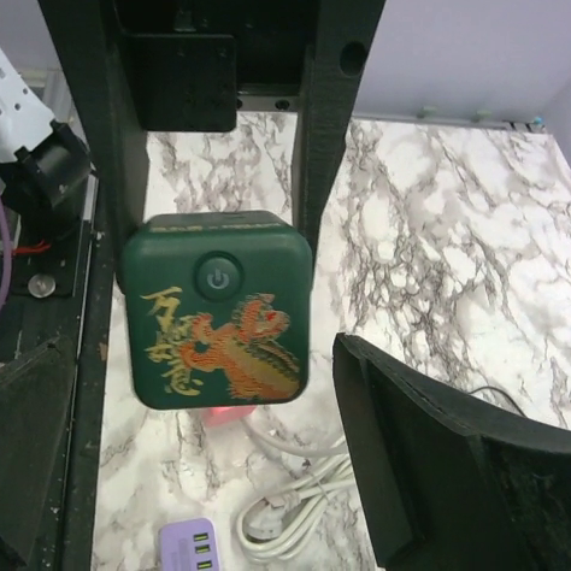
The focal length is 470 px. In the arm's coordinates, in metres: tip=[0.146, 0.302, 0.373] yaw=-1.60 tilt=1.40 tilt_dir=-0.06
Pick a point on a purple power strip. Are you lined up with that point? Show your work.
Purple power strip: pixel (189, 549)
Where the gripper would land, going straight down: (205, 347)
Offset right in the image ≈ 0.022 m (measured in the arm's xy plane; from this camera angle, the point appears left of the landing spot)
Offset up in the image ≈ -0.051 m
Image right, in the arm's axes = (cos(yaw), sin(yaw)) = (cos(-1.60), sin(-1.60)) = (-0.029, -1.000)
Image up, in the arm's axes = (-sin(yaw), cos(yaw)) = (1.000, -0.029)
Move = offset right × image right + offset up × image up = 0.022 × (-0.029, -1.000) + (-0.051) × (1.000, -0.029) = (-0.052, -0.021) m
New position = tip + move = (0.146, 0.302) + (-0.052, -0.021) = (0.094, 0.281) m
Length of the move = √((-0.052)² + (-0.021)²) = 0.056 m
Lined up (within 0.02 m)? 0.056 ≥ 0.02, so no
